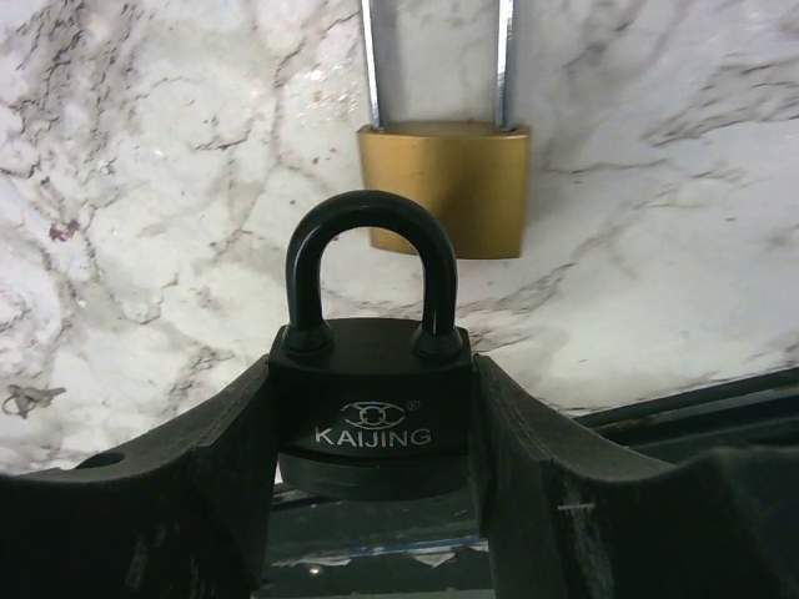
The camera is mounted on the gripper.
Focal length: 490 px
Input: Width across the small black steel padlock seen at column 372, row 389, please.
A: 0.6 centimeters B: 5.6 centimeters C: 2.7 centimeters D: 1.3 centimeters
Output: B: 5.6 centimeters
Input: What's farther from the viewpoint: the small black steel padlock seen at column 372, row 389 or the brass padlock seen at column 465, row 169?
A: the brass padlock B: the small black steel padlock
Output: A: the brass padlock
